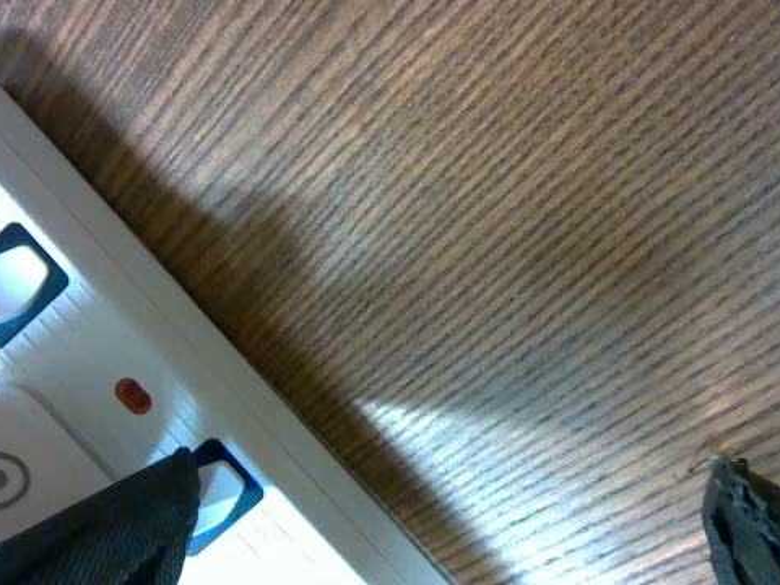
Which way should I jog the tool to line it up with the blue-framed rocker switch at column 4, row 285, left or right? left
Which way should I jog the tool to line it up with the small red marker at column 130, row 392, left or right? left
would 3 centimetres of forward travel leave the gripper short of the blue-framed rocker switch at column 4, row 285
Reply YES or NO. NO
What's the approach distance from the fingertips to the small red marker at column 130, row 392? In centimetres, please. 0.8
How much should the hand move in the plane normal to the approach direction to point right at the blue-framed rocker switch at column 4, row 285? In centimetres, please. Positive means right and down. [-8.2, -3.2]
